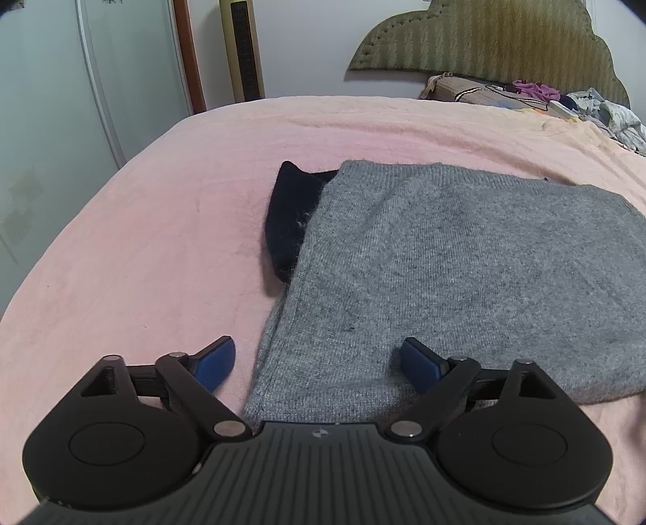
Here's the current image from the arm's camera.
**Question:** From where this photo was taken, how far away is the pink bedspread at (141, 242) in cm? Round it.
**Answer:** 25 centimetres

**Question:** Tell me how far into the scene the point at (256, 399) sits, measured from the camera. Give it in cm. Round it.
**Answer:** 13 centimetres

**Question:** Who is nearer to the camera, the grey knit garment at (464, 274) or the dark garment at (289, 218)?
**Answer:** the grey knit garment

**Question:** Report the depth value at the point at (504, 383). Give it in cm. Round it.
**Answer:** 8 centimetres

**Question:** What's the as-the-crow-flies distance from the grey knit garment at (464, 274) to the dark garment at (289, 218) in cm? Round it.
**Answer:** 13 centimetres

